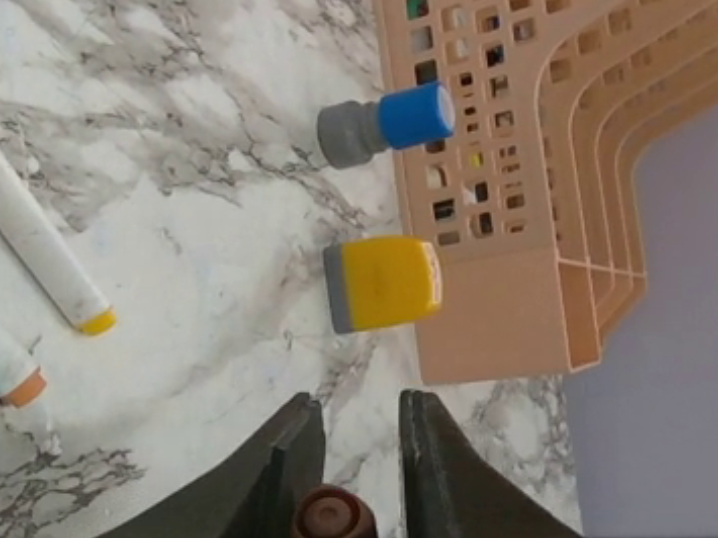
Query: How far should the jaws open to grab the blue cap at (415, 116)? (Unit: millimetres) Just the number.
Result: 26
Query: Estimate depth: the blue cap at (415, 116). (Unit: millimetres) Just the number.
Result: 377
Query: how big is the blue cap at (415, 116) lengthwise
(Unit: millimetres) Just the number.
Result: 37
